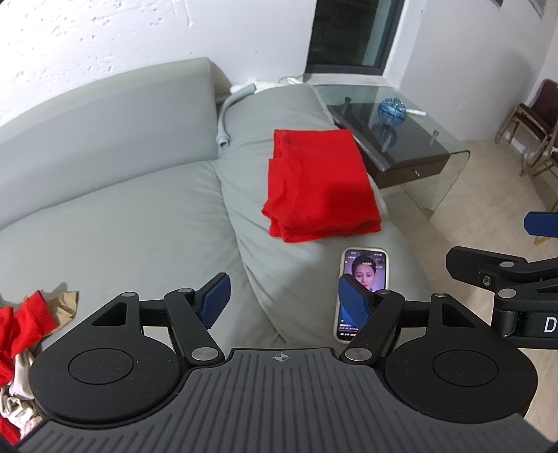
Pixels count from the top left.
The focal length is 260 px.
Edge to edge, the red garment near (320,194) spans 20 cm.
The red garment near (320,194) is at a depth of 47 cm.
Seen from the camera, the grey sofa cushion near (152,235) lies at a depth of 49 cm.
